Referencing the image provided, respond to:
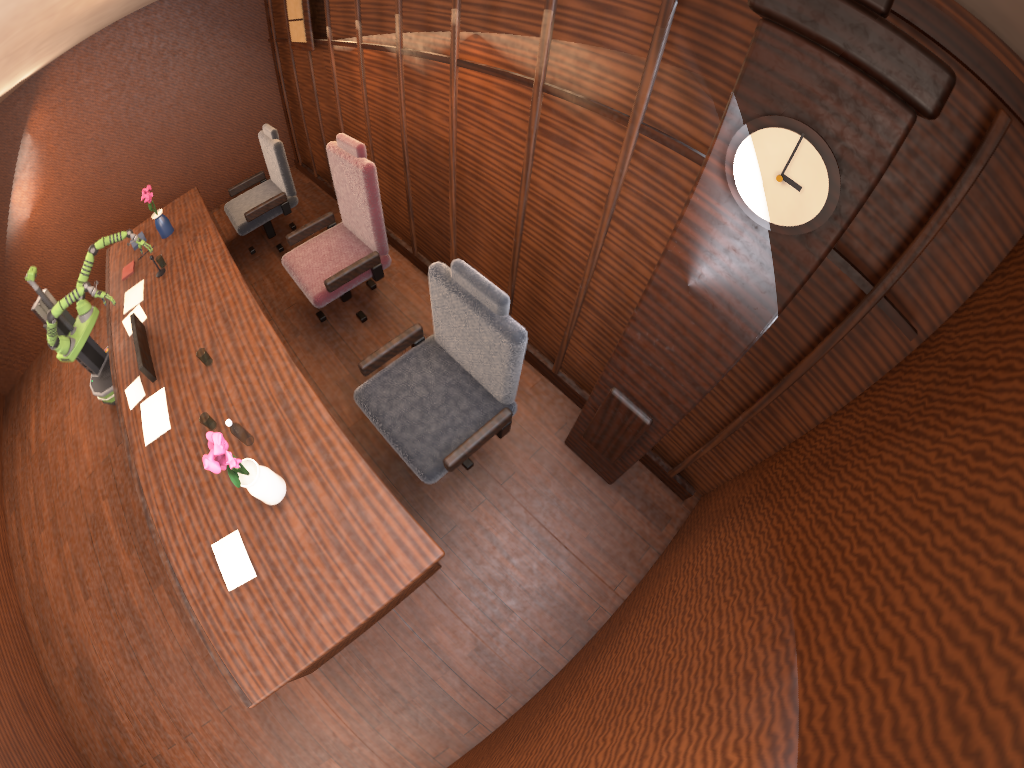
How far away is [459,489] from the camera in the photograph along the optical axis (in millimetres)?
2414

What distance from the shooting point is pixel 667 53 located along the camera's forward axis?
1013mm

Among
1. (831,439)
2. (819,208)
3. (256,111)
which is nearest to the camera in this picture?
(819,208)

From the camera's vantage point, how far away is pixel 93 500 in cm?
186.2

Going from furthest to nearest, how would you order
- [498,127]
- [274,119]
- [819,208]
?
[274,119], [498,127], [819,208]

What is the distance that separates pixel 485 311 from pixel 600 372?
3.903ft

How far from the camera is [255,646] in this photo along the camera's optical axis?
1.15 metres

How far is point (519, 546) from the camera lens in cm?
226.2

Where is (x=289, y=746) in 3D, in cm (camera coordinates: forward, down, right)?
(137.7, 224.1, -137.6)

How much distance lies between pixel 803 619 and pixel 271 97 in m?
6.28

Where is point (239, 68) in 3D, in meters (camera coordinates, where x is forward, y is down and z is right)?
(2.713, -3.722, -3.215)

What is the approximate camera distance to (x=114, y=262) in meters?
2.20

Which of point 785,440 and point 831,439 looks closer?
point 831,439

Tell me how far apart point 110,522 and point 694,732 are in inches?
155.39

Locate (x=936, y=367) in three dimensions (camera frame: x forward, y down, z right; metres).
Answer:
(0.732, -0.054, 1.392)

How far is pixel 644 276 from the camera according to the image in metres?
1.84

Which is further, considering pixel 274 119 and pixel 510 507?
pixel 274 119

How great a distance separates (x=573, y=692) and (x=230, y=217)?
15.008 feet

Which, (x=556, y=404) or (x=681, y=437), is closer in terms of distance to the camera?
(x=681, y=437)

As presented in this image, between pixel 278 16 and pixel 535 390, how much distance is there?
5.08m

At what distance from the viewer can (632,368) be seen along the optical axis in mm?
1669

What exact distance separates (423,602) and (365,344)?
1932 millimetres

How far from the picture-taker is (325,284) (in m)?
2.33
